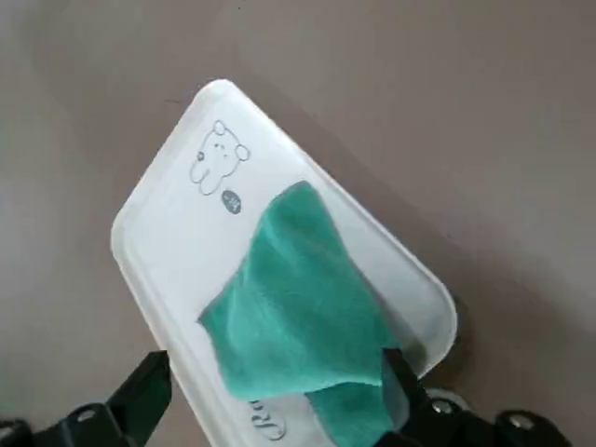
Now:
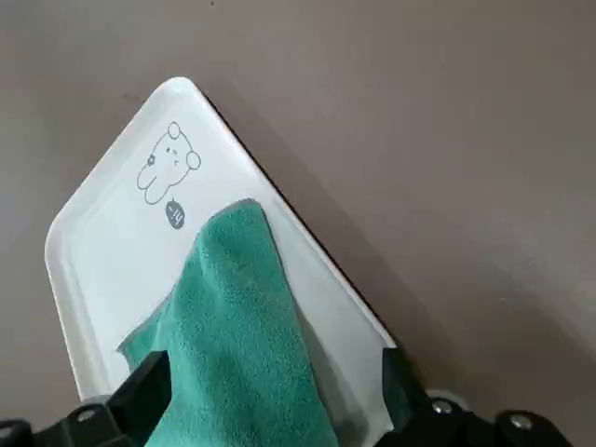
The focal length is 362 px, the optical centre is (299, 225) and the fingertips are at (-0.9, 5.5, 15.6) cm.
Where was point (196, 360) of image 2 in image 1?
[282, 314]
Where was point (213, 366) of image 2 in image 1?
[298, 317]
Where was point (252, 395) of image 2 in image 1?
[334, 334]
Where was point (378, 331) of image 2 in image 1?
[426, 273]
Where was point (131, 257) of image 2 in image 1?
[195, 242]
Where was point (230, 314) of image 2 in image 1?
[307, 275]
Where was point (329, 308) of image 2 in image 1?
[380, 262]
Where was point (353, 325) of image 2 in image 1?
[402, 272]
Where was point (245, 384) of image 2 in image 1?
[327, 326]
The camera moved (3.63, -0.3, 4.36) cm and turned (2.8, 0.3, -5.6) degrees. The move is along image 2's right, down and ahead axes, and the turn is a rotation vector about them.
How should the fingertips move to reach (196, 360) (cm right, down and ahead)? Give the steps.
Same point in image 1: (282, 314)
Lens distortion: small
Corrected for the turn = (282, 314) rotated by (-2.8, -0.3, 5.6) degrees = (270, 331)
Parallax in x = 270 − 196 = 74 px
Pixels from centre = 270 − 299 = -29 px
Depth = (focal length × move right − pixels from centre × move ahead) ÷ parallax = (362 × 3.63 − (-29) × 4.36) ÷ 74 = (1314.06 − (-126.44)) ÷ 74 = 1440.5 ÷ 74 = 19.5 cm
Right of the camera = (x − centre x) × depth ÷ focal length = (196 − 299) × 19.5 ÷ 362 = -5.5 cm
Down from the camera = (y − centre y) × depth ÷ focal length = (360 − 225) × 19.5 ÷ 362 = 7.3 cm
Offset = (right, down, depth) − fingertips = (-5.5, 7.3, 19.5) − (-0.9, 5.5, 15.6) = (-4.6, 1.8, 3.9) cm
If I closed now, would that point be between the fingertips? no
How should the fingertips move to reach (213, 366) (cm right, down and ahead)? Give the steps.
Same point in image 1: (298, 317)
Lens distortion: small
Corrected for the turn = (298, 317) rotated by (-2.8, -0.3, 5.6) degrees = (286, 335)
Parallax in x = 286 − 213 = 73 px
Pixels from centre = 286 − 299 = -13 px
Depth = (focal length × move right − pixels from centre × move ahead) ÷ parallax = (362 × 3.63 − (-13) × 4.36) ÷ 73 = (1314.06 − (-56.68)) ÷ 73 = 1370.74 ÷ 73 = 18.8 cm
Right of the camera = (x − centre x) × depth ÷ focal length = (213 − 299) × 18.8 ÷ 362 = -4.5 cm
Down from the camera = (y − centre y) × depth ÷ focal length = (366 − 225) × 18.8 ÷ 362 = 7.3 cm
Offset = (right, down, depth) − fingertips = (-4.5, 7.3, 18.8) − (-0.9, 5.5, 15.6) = (-3.6, 1.8, 3.2) cm
If I closed now, would that point be between the fingertips? no
